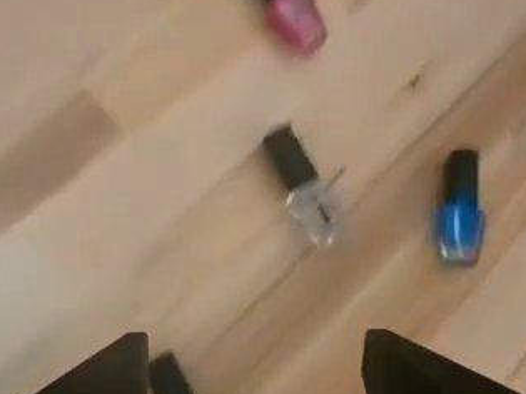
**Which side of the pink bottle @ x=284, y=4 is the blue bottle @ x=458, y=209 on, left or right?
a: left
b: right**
b

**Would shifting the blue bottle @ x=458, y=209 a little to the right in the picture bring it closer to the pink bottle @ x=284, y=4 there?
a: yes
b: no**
b

